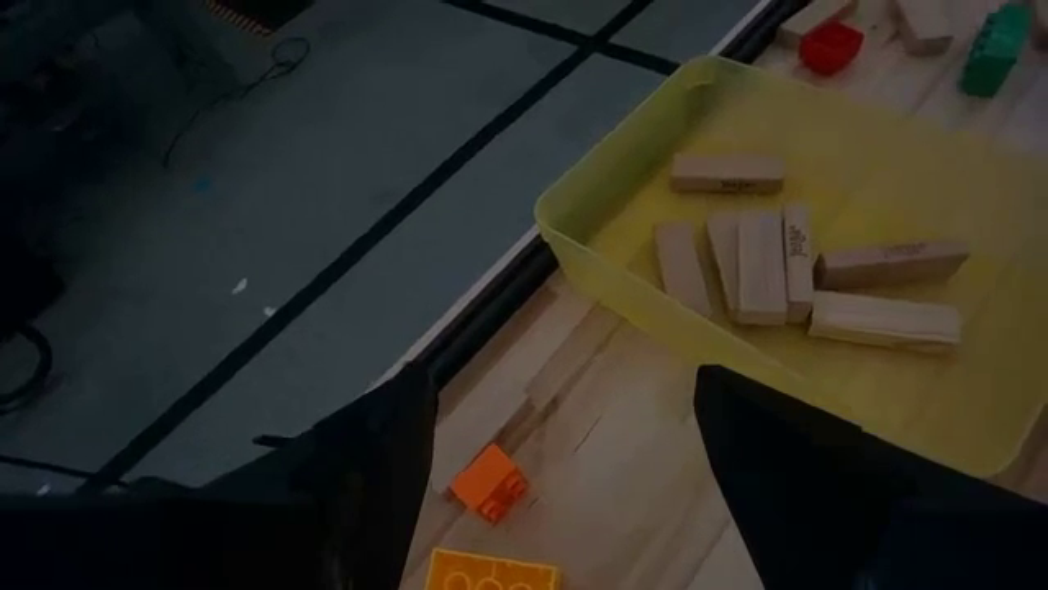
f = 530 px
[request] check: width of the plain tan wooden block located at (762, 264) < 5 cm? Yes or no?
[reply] yes
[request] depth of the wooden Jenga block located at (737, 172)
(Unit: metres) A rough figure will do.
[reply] 0.37 m
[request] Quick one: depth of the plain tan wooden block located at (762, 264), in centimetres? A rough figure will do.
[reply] 31 cm
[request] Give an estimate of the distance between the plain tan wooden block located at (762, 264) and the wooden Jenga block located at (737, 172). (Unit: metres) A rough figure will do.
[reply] 0.09 m
